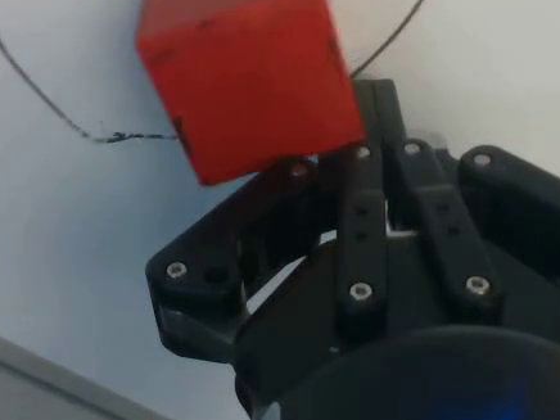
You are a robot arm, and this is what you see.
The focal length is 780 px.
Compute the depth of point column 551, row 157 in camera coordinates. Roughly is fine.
About 30 cm.

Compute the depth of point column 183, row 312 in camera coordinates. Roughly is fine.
About 16 cm.

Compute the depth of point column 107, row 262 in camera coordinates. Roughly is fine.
About 32 cm.

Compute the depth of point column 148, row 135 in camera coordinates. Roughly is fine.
About 28 cm.

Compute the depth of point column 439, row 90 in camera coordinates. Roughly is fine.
About 28 cm.

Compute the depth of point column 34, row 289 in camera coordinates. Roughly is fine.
About 32 cm.

